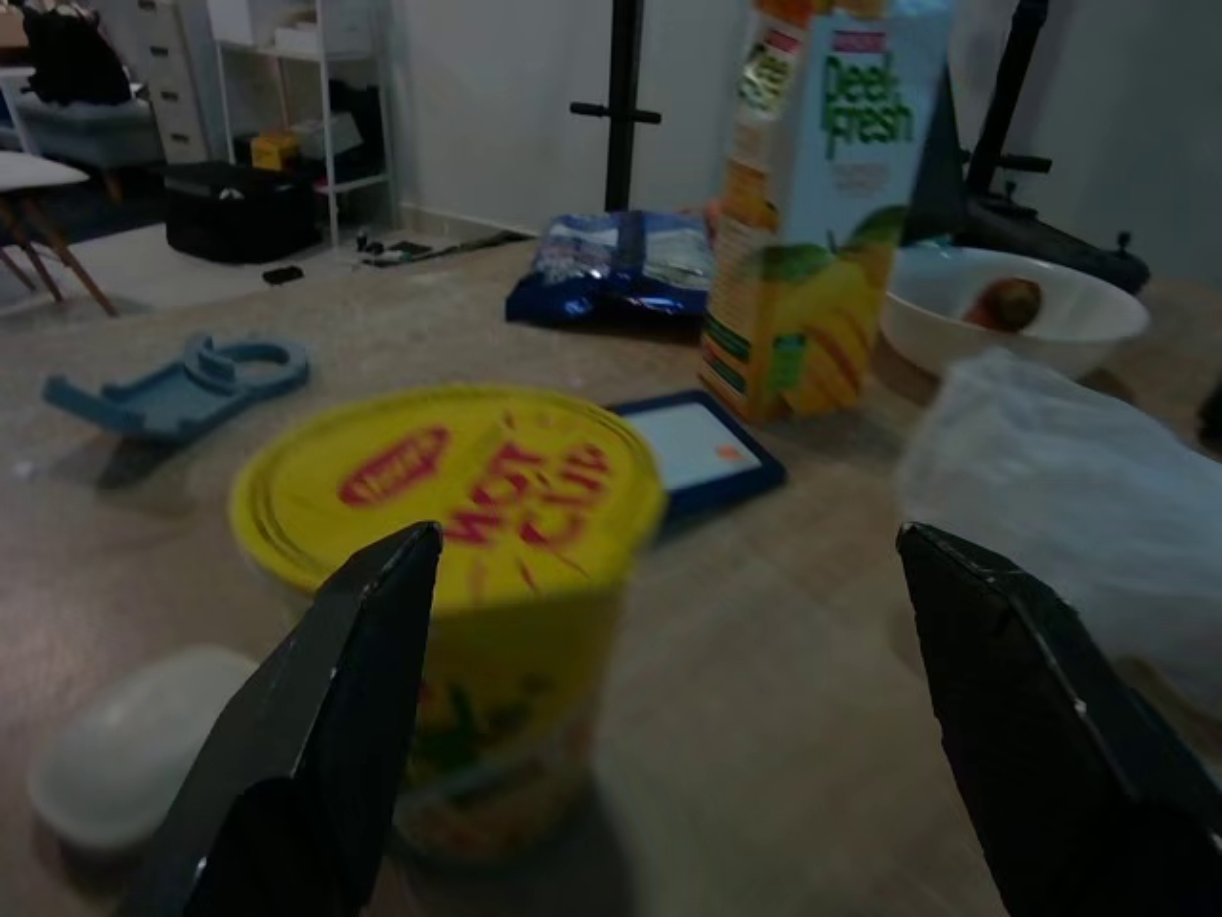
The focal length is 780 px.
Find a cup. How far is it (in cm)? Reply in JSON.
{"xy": [461, 633], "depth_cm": 14.3}
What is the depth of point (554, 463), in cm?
17.9
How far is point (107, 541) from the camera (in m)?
0.318
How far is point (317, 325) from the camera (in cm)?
50.6
